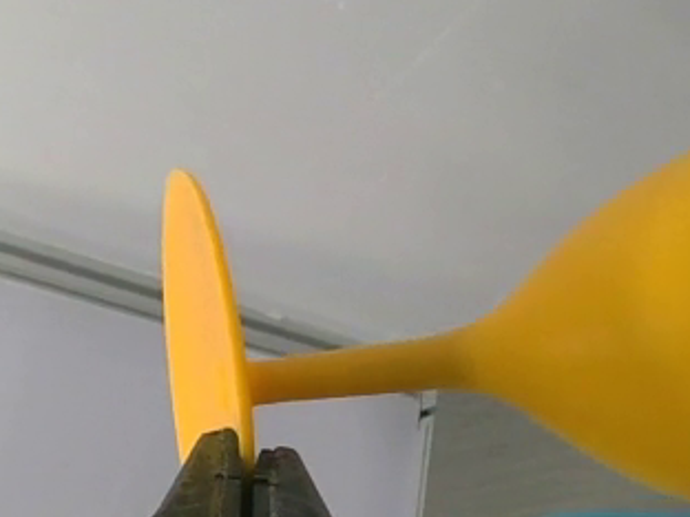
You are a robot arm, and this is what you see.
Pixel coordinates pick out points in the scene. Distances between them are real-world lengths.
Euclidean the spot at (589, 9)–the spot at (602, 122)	3.7 inches.
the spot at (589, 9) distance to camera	18.7 inches.
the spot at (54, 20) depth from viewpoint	20.7 inches.
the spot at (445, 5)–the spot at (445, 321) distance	15.5 inches.
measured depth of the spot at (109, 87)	22.7 inches.
